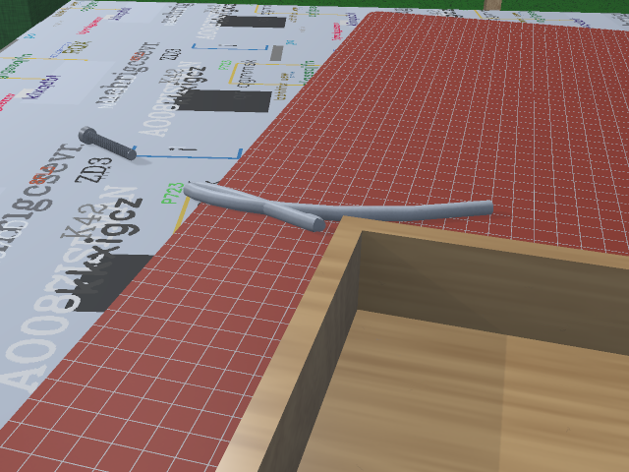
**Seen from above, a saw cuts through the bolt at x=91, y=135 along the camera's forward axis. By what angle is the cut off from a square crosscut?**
41 degrees

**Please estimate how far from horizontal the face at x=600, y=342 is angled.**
90 degrees

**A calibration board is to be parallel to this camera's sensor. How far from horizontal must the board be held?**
60 degrees

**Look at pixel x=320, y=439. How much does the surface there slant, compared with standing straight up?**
90 degrees

